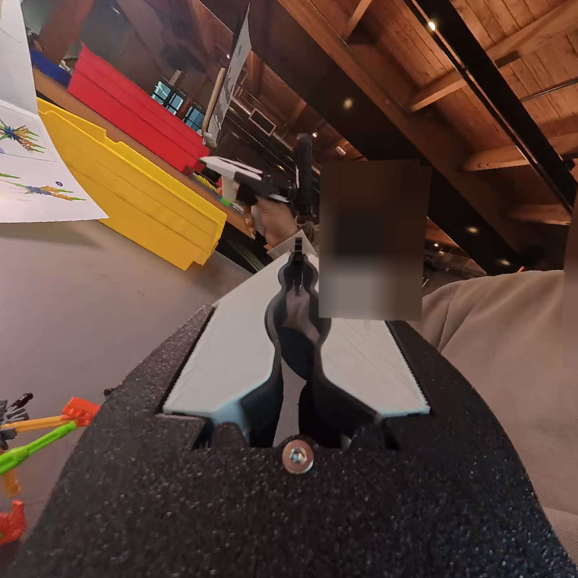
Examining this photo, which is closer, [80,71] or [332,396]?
[332,396]

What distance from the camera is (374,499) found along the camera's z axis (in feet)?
0.153

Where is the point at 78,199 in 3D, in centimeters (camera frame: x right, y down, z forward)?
(-25.5, -11.0, 34.5)

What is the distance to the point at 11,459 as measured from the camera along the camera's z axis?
0.093m

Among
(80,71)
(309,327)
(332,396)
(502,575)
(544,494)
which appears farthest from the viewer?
(80,71)

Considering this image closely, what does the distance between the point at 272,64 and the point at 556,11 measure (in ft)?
9.251

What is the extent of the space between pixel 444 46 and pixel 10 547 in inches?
140.00

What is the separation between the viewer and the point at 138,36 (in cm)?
417.3

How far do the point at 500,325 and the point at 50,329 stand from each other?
426mm

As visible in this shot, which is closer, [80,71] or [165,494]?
[165,494]

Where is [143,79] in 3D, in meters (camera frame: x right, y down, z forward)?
(-2.322, -3.367, 4.449)

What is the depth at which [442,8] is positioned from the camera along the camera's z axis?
2.158 m

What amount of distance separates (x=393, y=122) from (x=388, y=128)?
0.328ft

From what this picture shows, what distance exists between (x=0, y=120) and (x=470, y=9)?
147.32 inches

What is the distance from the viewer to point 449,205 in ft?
13.916

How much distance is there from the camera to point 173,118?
65.2cm

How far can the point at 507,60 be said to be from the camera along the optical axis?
2.264 meters

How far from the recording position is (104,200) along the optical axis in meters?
0.411

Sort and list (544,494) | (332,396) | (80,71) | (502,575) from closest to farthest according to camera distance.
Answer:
(502,575) < (332,396) < (544,494) < (80,71)

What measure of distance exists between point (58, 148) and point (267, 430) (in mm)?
448

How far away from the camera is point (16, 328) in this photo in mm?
193

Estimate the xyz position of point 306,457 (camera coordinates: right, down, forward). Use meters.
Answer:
(0.004, 0.032, 0.052)

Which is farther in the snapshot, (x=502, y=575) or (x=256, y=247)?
(x=256, y=247)
